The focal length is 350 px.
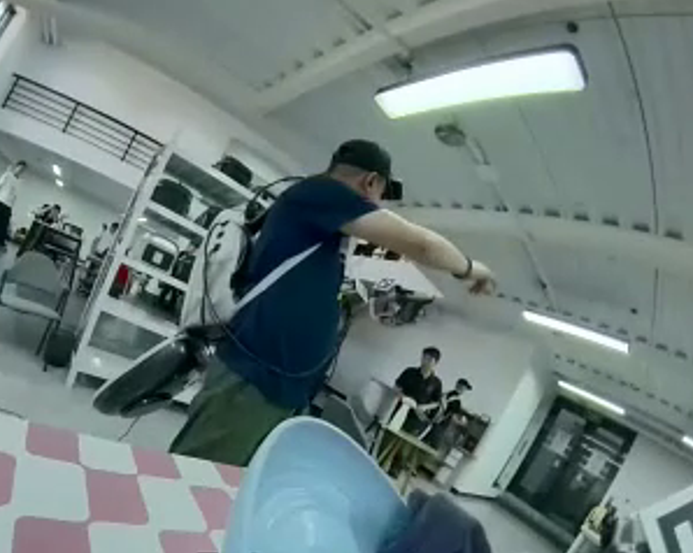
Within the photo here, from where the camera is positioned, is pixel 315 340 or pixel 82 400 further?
pixel 82 400

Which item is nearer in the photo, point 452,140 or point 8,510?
point 8,510

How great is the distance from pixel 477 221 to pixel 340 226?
2.917 meters

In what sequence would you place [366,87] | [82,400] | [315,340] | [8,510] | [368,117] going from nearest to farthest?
[8,510]
[315,340]
[82,400]
[366,87]
[368,117]

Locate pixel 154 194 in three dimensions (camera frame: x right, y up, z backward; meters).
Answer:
(-1.289, 0.650, -2.297)

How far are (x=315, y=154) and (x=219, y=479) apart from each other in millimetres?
3520

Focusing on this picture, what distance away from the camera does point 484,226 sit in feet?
11.482

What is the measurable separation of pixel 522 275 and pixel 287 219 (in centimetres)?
385.9

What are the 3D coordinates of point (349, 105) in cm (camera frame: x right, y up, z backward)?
(7.6, 135.4, -289.7)

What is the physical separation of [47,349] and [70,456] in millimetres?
2484

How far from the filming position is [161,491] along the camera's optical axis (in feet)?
1.000

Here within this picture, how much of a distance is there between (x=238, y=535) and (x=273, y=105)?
3349 mm

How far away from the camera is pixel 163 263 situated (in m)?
2.380

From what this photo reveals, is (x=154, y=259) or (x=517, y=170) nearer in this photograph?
(x=154, y=259)

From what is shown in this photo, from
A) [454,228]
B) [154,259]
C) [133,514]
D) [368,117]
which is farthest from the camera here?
[454,228]

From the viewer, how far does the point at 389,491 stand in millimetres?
216

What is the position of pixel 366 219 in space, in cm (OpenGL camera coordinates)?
(5.2, 14.7, -96.4)

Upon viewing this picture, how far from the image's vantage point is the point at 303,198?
953 mm

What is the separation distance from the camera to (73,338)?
208.7 cm

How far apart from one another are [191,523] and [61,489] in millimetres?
144

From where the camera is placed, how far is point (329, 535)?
161 millimetres

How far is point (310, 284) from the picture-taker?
951 millimetres

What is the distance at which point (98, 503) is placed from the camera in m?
0.225
